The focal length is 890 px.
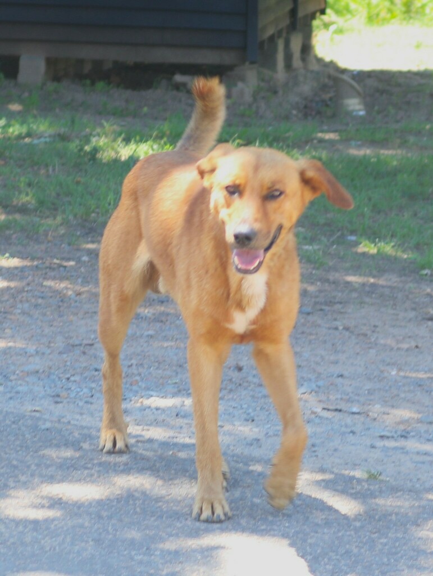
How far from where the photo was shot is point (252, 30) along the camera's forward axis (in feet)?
39.2

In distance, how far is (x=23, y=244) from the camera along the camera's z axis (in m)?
7.64

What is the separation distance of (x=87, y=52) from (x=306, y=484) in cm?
963

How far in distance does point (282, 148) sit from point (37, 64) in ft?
13.2

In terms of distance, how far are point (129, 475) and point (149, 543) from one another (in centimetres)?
66

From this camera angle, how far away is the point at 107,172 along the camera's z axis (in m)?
9.02

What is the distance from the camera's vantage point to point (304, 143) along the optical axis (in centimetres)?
1051

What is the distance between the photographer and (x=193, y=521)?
11.2ft

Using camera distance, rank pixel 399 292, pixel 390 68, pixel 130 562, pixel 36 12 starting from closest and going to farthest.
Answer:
pixel 130 562
pixel 399 292
pixel 36 12
pixel 390 68

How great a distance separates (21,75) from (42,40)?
559 mm

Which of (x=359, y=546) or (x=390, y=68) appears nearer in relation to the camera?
(x=359, y=546)

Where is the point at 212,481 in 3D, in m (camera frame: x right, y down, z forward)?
(-0.02, 0.75, 3.47)

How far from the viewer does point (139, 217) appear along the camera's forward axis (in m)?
4.34

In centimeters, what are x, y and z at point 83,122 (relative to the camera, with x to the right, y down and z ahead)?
(-154, -192, 1038)

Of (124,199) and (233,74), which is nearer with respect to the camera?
(124,199)

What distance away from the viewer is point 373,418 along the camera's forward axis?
4.82 metres

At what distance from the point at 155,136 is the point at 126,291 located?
6.05 metres

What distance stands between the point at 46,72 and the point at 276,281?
9.72 metres

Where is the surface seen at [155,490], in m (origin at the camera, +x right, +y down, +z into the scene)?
(-0.25, 0.82, 3.64)

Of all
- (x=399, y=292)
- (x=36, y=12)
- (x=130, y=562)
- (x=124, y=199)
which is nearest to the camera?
(x=130, y=562)

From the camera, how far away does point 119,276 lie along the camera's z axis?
4223mm

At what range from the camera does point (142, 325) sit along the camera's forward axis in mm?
6266

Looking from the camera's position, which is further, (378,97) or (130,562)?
(378,97)
